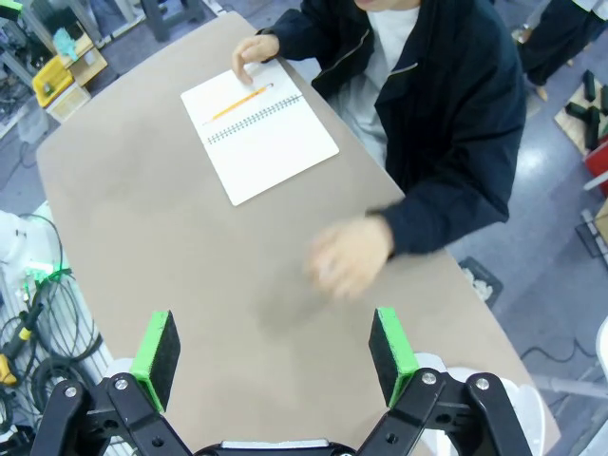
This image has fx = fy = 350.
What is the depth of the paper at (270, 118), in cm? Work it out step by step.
Actual size ≈ 20.8 cm
Edges: (206, 150), (305, 101)
Size in the image = √((305 - 206)² + (150 - 101)²) = 110 px
Distance from the camera = focal length · actual size / size in the image = 350 · 20.8 / 110 = 66.2 cm
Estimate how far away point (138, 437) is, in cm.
7.0
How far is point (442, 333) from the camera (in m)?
0.53
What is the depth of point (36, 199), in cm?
157.9
